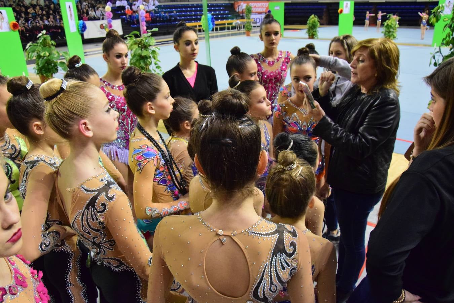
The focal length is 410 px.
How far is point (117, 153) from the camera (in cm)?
270.3
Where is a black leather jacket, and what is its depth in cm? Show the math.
Pixel: (359, 138)
Endpoints: (356, 192), (357, 87)
Size in pixels = sqrt((357 - 356)^2 + (192 - 87)^2) = 105 px
Real size ≈ 48.3 cm
Depth = focal length * real size / size in pixels = 410 * 48.3 / 105 = 188.6 cm
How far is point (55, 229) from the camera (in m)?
1.606
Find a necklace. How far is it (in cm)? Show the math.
Pixel: (166, 161)
Endpoints: (138, 122), (186, 192)
Size in pixels = sqrt((186 - 138)^2 + (192 - 122)^2) = 85 px
Real size ≈ 40.2 cm
Depth = focal length * real size / size in pixels = 410 * 40.2 / 85 = 193.9 cm
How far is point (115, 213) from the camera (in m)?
1.459
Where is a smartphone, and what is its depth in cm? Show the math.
Pixel: (307, 93)
Endpoints: (301, 80), (314, 107)
Size in pixels = sqrt((314 - 301)^2 + (107 - 80)^2) = 30 px
Real size ≈ 14.0 cm
Depth = focal length * real size / size in pixels = 410 * 14.0 / 30 = 191.3 cm
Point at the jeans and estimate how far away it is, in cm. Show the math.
Pixel: (351, 234)
Endpoints: (346, 291), (355, 193)
Size in pixels = sqrt((355 - 346)^2 + (291 - 193)^2) = 98 px
Real size ≈ 48.3 cm
Depth = focal length * real size / size in pixels = 410 * 48.3 / 98 = 202.1 cm
